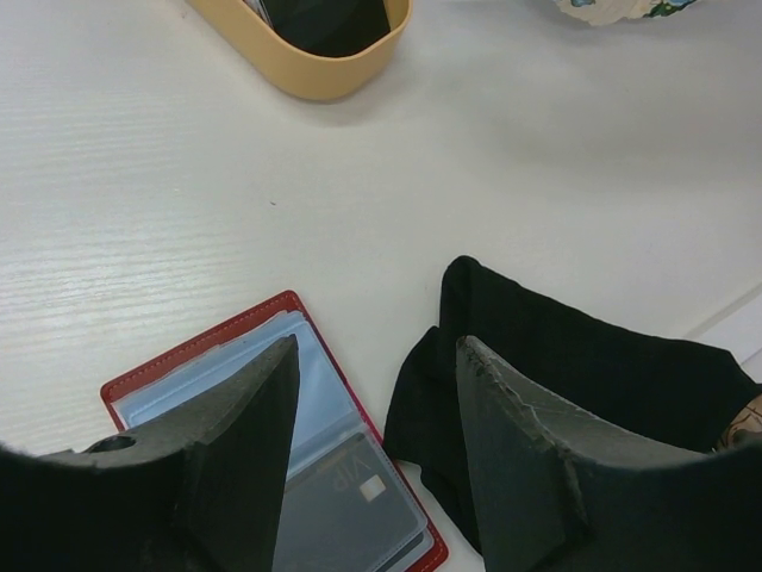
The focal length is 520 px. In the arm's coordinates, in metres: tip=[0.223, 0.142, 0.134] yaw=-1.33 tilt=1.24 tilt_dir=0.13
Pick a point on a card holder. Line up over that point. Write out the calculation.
Card holder: at (354, 523)
Where the gripper would land: (304, 398)
Error right in the picture ≈ 0.025 m
Error up in the picture ≈ -0.059 m
Picture right, in the arm's axes = (cos(yaw), sin(yaw)) = (cos(-1.33), sin(-1.33)) = (0.238, -0.971)
Picture up, in the arm's axes = (-sin(yaw), cos(yaw)) = (0.971, 0.238)
Move = error right · picture right + error up · picture up = 0.025 · (0.238, -0.971) + (-0.059) · (0.971, 0.238) = (-0.051, -0.038) m
Target = tip + move = (0.223, 0.142) + (-0.051, -0.038) = (0.172, 0.104) m
Distance to move = √((-0.051)² + (-0.038)²) = 0.064 m
Lined up before the move (within 0.02 m)? 0.064 ≥ 0.02, so no
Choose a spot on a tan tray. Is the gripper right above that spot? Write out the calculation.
Tan tray: at (316, 78)
Where the gripper would land: (304, 398)
Error right in the picture ≈ -0.008 m (measured in the arm's xy plane; from this camera angle, the point appears right of the landing spot)
Error up in the picture ≈ 0.175 m
Picture right, in the arm's axes = (cos(yaw), sin(yaw)) = (cos(-1.33), sin(-1.33)) = (0.238, -0.971)
Picture up, in the arm's axes = (-sin(yaw), cos(yaw)) = (0.971, 0.238)
Move = error right · picture right + error up · picture up = -0.008 · (0.238, -0.971) + 0.175 · (0.971, 0.238) = (0.168, 0.049) m
Target = tip + move = (0.223, 0.142) + (0.168, 0.049) = (0.391, 0.191) m
Distance to move = √(0.168² + 0.049²) = 0.175 m
Lined up (within 0.02 m)? 0.175 ≥ 0.02, so no
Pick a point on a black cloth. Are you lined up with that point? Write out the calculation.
Black cloth: at (663, 386)
Where the gripper would land: (304, 398)
Error right in the picture ≈ 0.198 m
Error up in the picture ≈ 0.009 m
Picture right, in the arm's axes = (cos(yaw), sin(yaw)) = (cos(-1.33), sin(-1.33)) = (0.238, -0.971)
Picture up, in the arm's axes = (-sin(yaw), cos(yaw)) = (0.971, 0.238)
Move = error right · picture right + error up · picture up = 0.198 · (0.238, -0.971) + 0.009 · (0.971, 0.238) = (0.056, -0.190) m
Target = tip + move = (0.223, 0.142) + (0.056, -0.190) = (0.279, -0.048) m
Distance to move = √(0.056² + (-0.190)²) = 0.198 m
Lined up (within 0.02 m)? 0.198 ≥ 0.02, so no
